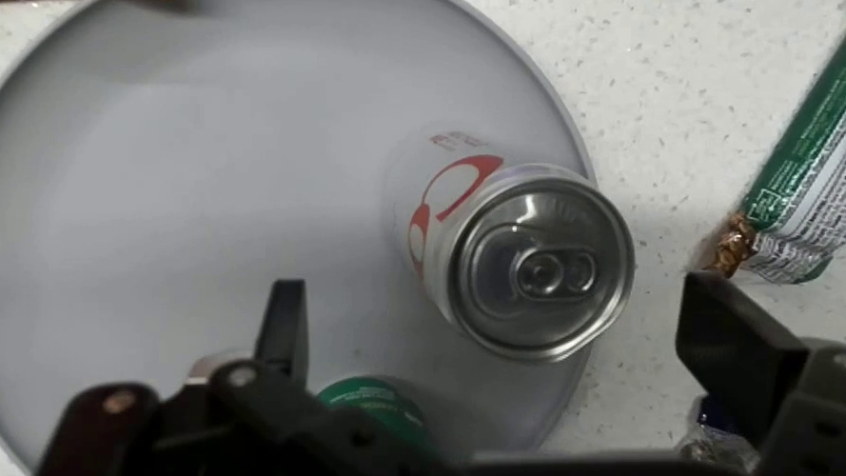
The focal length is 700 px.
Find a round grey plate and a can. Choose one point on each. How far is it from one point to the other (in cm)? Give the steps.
Round grey plate: pixel (193, 125), depth ~ 27.5 cm
Can: pixel (511, 236), depth ~ 19.4 cm
Gap in the image plane ~ 11.6 cm
Depth gap = 27.5 - 19.4 = 8.1 cm
Straight-line distance = sqrt(gap in the image plane**2 + depth gap**2) = sqrt(11.6**2 + 8.1**2) = 14.1 cm
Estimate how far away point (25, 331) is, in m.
0.28
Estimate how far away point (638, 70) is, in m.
0.29
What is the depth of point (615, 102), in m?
0.29
